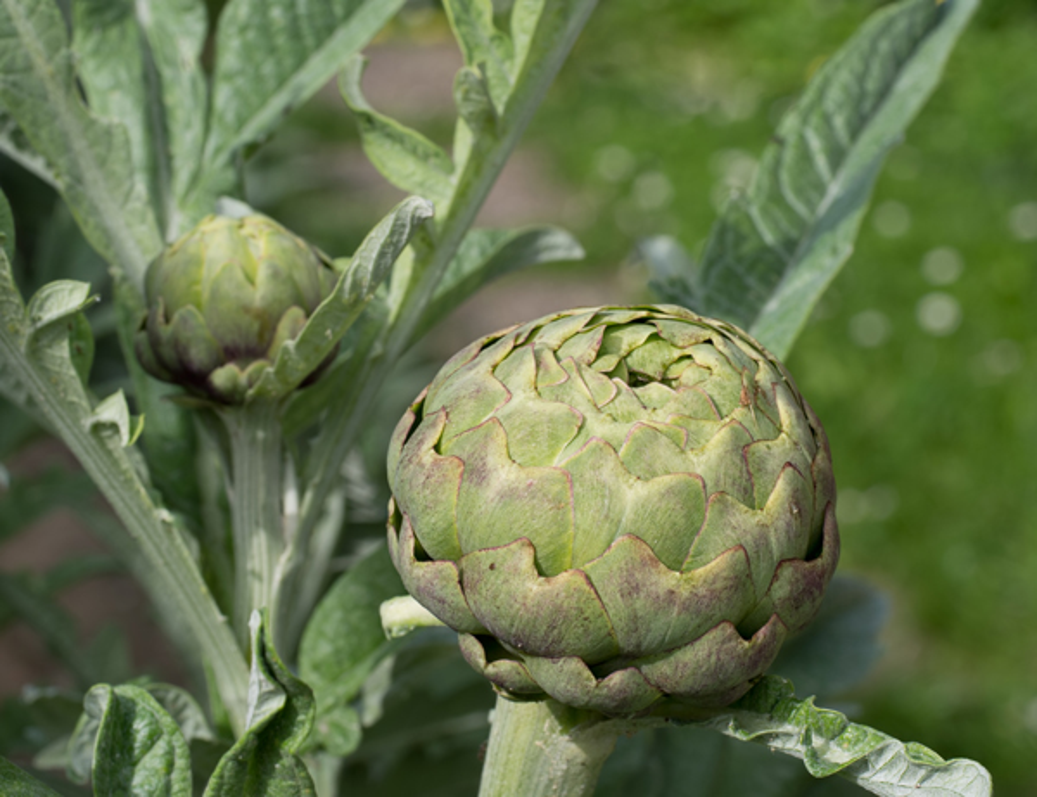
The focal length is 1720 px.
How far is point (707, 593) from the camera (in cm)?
38.1
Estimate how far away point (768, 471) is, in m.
0.39
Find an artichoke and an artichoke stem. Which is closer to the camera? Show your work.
Artichoke: at (614, 507), depth: about 38.4 cm
Artichoke stem: at (254, 507), depth: about 46.8 cm
Comparison: 38.4 < 46.8
Closer: artichoke
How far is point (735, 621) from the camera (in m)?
0.39
